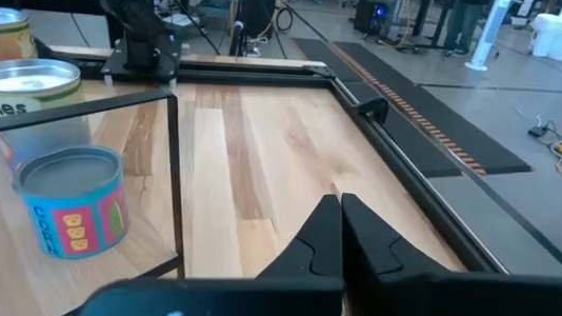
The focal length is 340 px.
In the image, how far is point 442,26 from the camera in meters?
4.403

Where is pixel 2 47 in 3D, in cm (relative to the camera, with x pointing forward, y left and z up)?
(38.1, 29.6, 11.8)

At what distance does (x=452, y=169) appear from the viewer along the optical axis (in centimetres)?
212.8

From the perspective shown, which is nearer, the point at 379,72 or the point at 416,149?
the point at 416,149

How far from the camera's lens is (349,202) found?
0.096m

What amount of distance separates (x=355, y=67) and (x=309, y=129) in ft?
10.664

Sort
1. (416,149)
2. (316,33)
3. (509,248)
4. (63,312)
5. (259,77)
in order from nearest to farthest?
(63,312) → (259,77) → (509,248) → (416,149) → (316,33)

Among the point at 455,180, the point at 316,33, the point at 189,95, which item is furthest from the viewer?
the point at 316,33

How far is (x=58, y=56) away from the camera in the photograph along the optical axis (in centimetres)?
62.3

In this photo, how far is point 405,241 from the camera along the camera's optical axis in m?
0.072

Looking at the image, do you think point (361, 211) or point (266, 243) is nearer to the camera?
point (361, 211)

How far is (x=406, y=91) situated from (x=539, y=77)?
7.457 ft

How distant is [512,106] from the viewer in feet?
10.380

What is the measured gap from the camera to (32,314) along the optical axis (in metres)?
0.220

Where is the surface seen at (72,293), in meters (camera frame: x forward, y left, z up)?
(0.233, 0.137, -0.089)

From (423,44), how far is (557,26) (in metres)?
1.772

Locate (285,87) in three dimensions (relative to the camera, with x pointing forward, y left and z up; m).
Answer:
(0.695, -0.011, 0.142)

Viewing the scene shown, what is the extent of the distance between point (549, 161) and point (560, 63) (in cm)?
356.2

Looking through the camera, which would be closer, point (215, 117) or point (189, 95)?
point (215, 117)

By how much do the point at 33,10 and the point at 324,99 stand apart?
799 millimetres

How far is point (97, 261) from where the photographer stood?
0.255 meters

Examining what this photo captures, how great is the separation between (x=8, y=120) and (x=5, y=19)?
32.7 centimetres

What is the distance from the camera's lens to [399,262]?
0.207 feet
